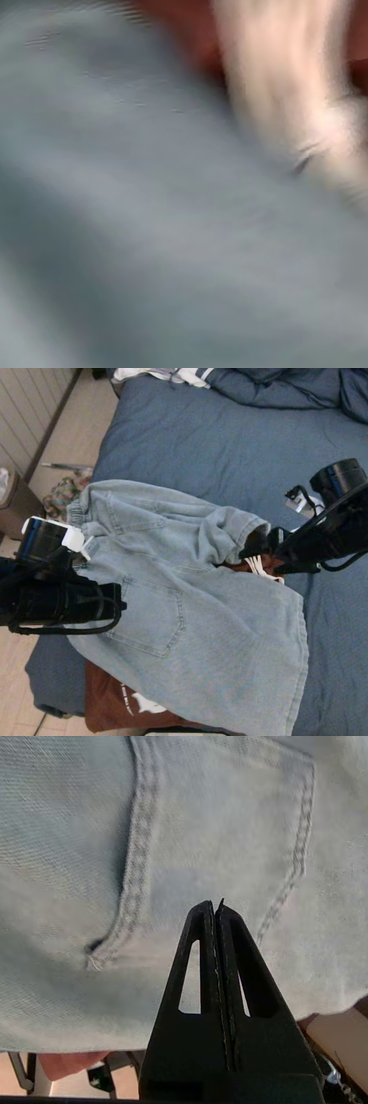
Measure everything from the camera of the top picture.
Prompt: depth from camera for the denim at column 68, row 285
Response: 22.9cm

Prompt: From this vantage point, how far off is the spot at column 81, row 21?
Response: 17.8cm

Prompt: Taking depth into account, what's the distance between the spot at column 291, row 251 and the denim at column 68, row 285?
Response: 8.7cm

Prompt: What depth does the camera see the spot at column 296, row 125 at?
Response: 15.5cm

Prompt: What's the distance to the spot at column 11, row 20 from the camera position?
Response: 18.1cm

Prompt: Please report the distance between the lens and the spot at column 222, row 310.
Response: 21.1cm

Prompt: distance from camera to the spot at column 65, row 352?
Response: 23.7cm

